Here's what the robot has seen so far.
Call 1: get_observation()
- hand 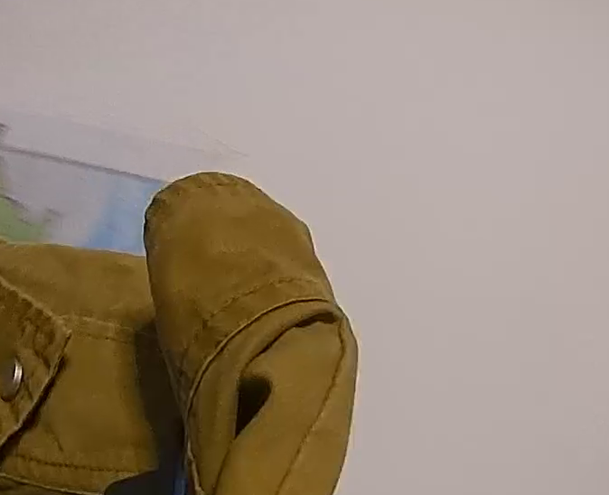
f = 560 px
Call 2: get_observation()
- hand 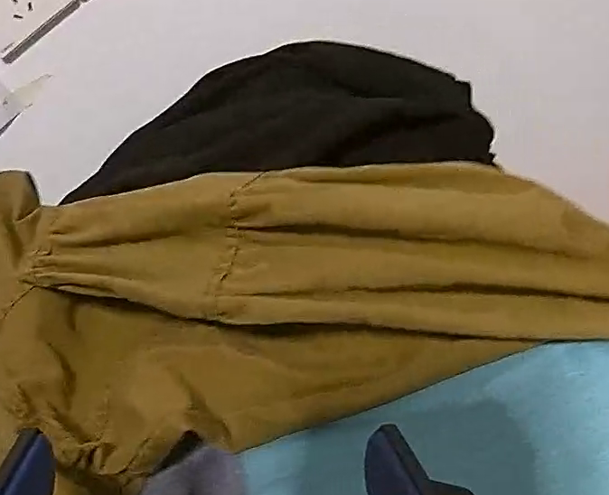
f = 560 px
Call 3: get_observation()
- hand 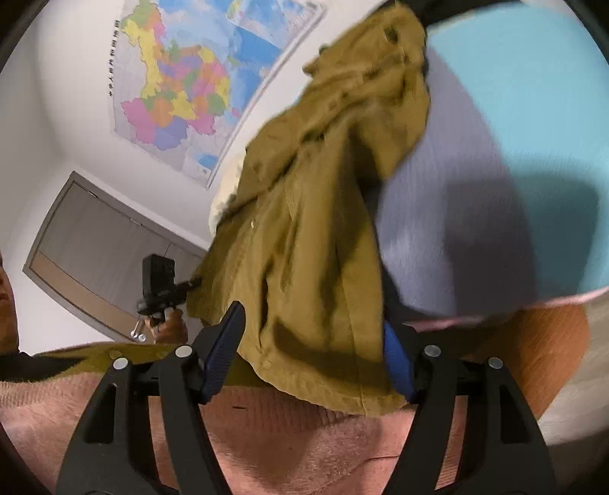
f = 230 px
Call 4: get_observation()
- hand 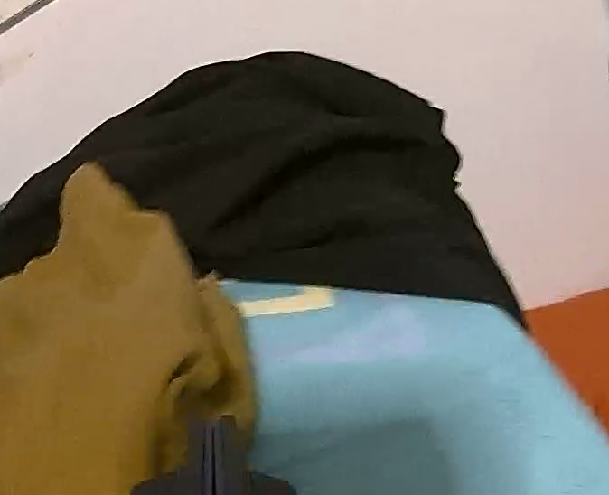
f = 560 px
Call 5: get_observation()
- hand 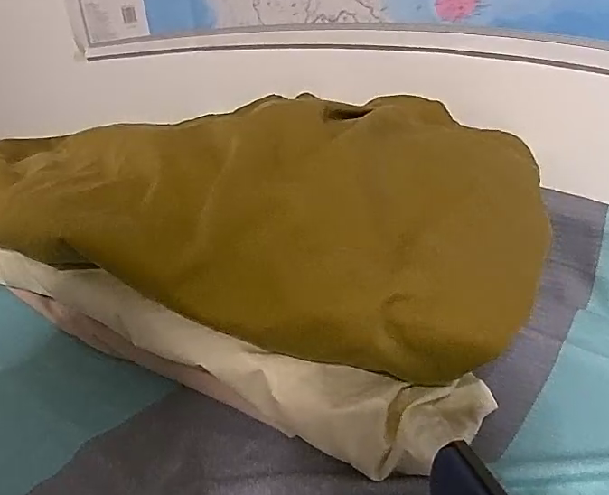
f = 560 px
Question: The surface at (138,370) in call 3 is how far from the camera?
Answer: 2.6 inches.

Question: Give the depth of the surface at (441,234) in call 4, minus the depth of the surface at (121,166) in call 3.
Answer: -31.8 inches.

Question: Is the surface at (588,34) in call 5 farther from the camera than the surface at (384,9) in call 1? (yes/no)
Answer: No.

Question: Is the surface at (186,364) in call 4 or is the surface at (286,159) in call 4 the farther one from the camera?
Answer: The surface at (286,159) in call 4.

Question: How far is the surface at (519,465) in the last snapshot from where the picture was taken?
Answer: 8.6 inches.

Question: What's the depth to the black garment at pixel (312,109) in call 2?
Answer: 13.0 inches.

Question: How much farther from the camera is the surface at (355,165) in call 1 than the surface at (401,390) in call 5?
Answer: 16.9 inches.

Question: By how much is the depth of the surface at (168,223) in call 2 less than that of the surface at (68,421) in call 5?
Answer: 1.5 inches.

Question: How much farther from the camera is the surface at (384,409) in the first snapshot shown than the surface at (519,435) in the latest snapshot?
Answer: 13.3 inches.

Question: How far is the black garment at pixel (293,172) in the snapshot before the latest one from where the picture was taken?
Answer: 11.8 inches.

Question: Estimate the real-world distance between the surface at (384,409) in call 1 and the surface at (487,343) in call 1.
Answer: 5.5 inches.

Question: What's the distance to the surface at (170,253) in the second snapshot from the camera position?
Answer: 8.5 inches.

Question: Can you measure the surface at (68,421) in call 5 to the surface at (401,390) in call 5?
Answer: 6.6 inches.

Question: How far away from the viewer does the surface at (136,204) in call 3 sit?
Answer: 57.9 inches.

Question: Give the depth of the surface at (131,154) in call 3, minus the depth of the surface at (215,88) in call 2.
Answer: 20.3 inches.

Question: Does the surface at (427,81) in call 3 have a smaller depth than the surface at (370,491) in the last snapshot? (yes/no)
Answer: Yes.

